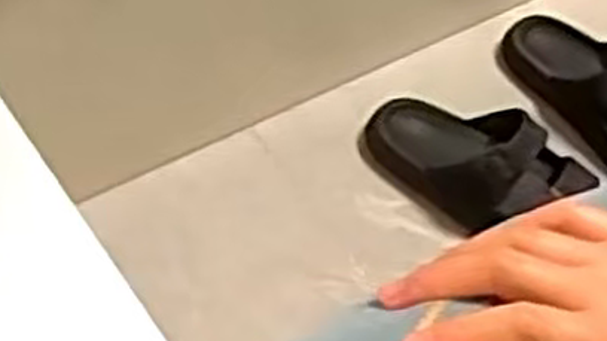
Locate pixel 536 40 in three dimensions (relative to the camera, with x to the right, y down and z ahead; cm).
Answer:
(26.7, -14.9, 135.0)

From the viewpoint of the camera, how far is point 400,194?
3.977 feet

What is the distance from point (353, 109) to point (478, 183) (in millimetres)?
176

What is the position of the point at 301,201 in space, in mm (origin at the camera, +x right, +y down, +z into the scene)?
(-3, 32, 1197)

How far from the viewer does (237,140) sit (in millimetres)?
1233

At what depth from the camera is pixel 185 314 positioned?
3.514 ft

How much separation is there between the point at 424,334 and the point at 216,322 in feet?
2.15

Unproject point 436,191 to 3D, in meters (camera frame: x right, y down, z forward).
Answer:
(0.135, 0.021, 1.195)

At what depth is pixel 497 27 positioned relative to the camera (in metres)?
1.40

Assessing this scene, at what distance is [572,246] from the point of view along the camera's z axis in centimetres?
46.3

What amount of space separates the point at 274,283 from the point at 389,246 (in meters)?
0.13

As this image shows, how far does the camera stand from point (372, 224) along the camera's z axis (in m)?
1.19

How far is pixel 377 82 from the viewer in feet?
4.40

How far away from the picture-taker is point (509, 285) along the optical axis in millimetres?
445

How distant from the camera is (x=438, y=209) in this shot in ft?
3.92
